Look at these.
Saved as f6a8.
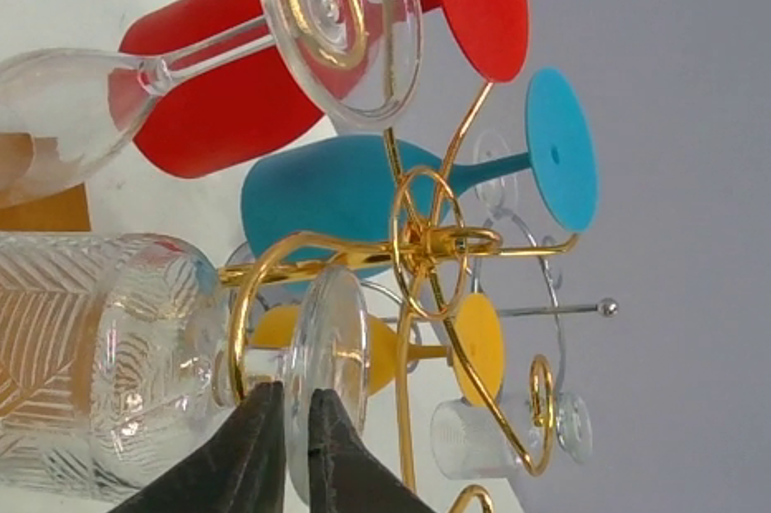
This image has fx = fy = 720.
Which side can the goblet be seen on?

left

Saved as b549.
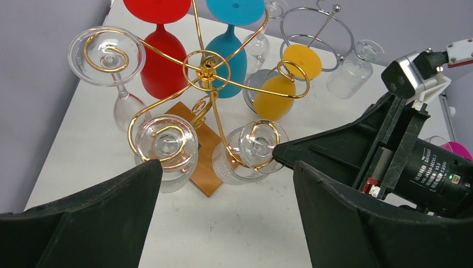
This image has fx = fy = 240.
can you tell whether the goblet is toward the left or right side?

left

